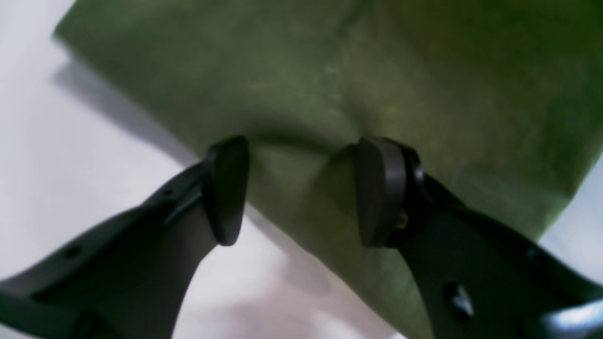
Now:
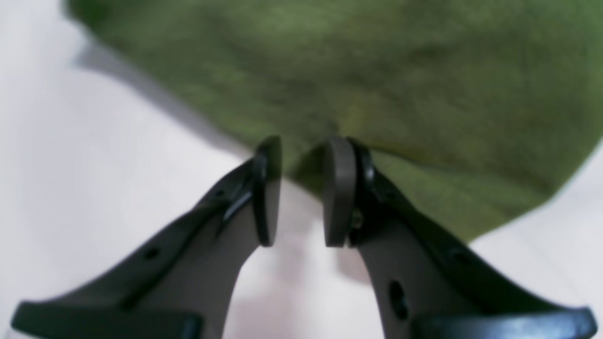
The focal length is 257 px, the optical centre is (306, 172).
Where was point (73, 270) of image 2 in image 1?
[33, 188]
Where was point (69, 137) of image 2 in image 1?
[49, 36]
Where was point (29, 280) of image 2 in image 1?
out of view
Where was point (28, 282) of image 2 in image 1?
out of view
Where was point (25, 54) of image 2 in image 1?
out of view
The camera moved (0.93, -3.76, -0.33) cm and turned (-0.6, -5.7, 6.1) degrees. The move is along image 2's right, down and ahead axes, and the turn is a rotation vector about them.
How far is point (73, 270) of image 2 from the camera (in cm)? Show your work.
In image 1: (33, 188)
Lens distortion: too large to triangulate
Depth by eye ≈ 15.4 cm
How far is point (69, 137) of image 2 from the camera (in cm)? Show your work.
In image 1: (49, 36)
Lens distortion: too large to triangulate
Depth by eye ≈ 14.4 cm
